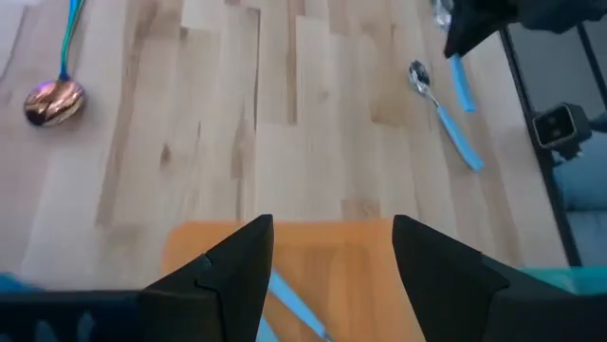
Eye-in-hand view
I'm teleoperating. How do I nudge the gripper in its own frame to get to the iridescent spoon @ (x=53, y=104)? left: 0.230m / up: 0.022m / forward: 0.171m
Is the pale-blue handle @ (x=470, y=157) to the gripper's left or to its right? right
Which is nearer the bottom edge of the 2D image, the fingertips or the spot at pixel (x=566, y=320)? the spot at pixel (x=566, y=320)
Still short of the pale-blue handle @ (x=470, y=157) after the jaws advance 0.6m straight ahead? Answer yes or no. no
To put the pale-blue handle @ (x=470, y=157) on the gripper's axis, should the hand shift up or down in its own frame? down
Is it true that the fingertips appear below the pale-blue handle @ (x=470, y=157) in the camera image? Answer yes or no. yes
